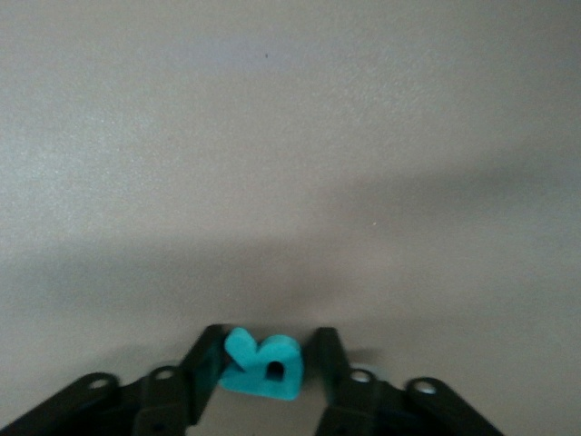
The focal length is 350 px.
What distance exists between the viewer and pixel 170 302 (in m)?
0.149

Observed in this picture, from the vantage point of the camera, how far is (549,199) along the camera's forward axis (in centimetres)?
14.1

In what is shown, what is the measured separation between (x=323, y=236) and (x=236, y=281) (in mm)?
41

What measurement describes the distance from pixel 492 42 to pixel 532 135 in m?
0.040

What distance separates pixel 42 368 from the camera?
0.502ft

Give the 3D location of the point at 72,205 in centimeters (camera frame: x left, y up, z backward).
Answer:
(9.2, 0.7, -14.5)

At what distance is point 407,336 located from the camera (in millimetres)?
149

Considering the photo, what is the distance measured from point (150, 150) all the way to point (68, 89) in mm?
40

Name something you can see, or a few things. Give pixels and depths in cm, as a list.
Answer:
- chunky teal foam-like toy letter (262, 366): 14.3 cm

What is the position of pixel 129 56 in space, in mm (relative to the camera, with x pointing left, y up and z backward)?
(65, 65, -138)

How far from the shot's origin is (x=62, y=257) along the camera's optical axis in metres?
0.147

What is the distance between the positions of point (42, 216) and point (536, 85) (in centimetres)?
20.6

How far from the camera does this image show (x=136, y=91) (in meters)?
0.139

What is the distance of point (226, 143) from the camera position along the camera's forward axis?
141mm

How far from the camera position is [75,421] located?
93 mm
